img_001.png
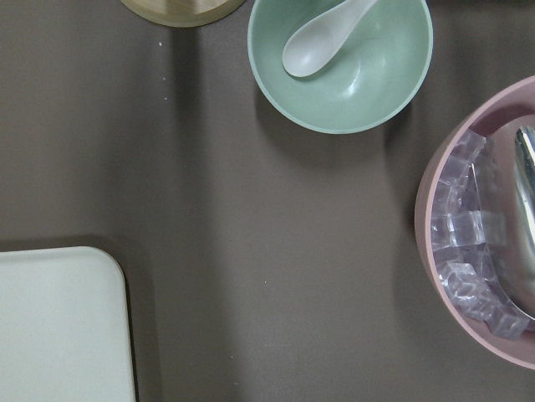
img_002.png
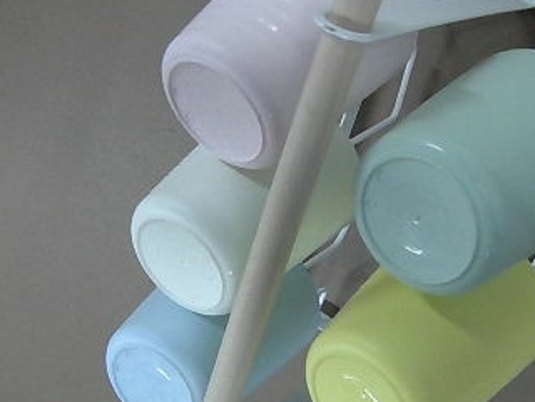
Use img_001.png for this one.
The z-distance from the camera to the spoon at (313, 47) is 0.317 m.
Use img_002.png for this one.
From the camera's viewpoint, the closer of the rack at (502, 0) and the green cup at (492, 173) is the green cup.
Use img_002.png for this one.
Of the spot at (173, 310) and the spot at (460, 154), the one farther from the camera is the spot at (173, 310).
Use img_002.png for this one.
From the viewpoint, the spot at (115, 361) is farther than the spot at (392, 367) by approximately 0.088 m.
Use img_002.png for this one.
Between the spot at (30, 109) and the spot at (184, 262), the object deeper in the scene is the spot at (30, 109).
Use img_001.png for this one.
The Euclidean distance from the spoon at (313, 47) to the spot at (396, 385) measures 0.306 m.
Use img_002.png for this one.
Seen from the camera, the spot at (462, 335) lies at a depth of 0.275 m.
